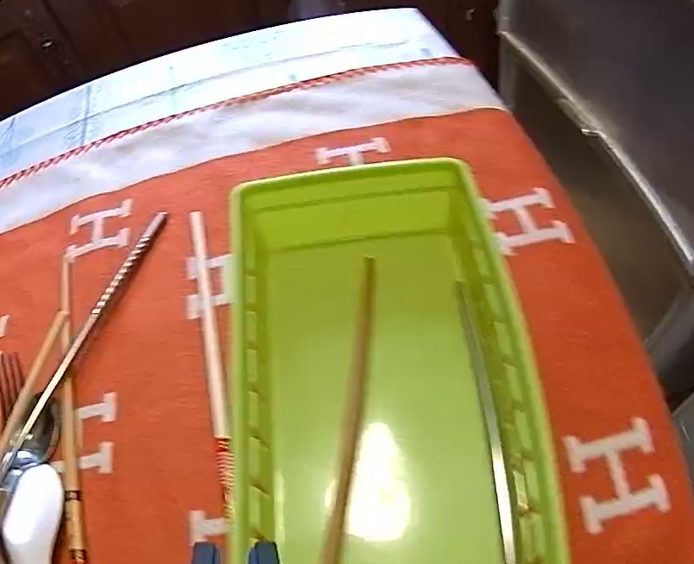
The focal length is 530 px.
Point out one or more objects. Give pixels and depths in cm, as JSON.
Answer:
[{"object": "green tray", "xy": [412, 172], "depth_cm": 26.6}, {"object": "orange cloth", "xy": [403, 111], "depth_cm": 36.8}, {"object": "wooden chopstick", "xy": [347, 430], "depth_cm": 22.8}]

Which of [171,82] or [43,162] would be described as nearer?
[43,162]

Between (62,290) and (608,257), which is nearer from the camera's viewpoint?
(62,290)

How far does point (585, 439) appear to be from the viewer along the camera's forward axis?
0.721 ft

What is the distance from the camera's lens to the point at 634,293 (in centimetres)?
72.1

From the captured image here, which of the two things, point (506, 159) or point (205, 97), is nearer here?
point (506, 159)

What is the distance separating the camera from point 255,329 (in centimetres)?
23.8

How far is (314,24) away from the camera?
0.48 metres

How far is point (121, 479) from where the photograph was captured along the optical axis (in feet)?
0.73

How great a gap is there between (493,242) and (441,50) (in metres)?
0.28

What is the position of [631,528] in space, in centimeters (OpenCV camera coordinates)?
(13.3, 9.6, 19.3)

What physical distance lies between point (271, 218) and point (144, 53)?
705mm

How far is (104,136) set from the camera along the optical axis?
0.41 m

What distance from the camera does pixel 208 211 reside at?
0.32m

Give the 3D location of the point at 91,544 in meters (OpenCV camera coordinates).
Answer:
(-0.118, 0.120, 0.203)

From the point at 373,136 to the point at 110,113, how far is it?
0.787 ft

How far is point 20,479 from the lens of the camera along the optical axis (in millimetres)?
214

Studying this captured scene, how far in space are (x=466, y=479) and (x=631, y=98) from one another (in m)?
0.61
